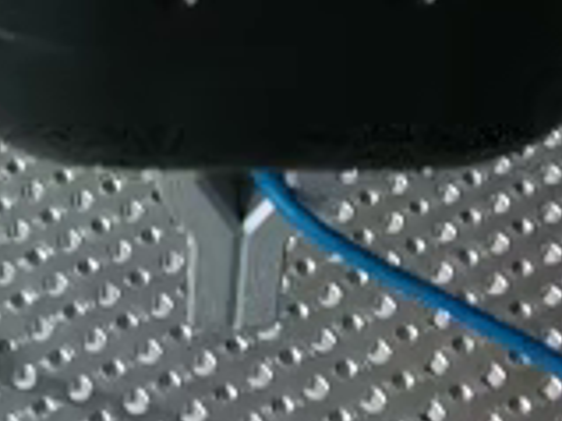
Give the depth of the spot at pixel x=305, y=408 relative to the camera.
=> Roughly 0.374 metres from the viewpoint.
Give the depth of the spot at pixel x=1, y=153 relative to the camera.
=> Roughly 0.424 metres from the viewpoint.
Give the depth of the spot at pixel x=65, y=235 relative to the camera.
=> Roughly 0.405 metres from the viewpoint.
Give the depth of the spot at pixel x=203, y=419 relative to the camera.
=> Roughly 0.367 metres from the viewpoint.
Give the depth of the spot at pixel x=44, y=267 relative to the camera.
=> Roughly 0.394 metres from the viewpoint.
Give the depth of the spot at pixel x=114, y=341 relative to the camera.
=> Roughly 0.379 metres from the viewpoint.
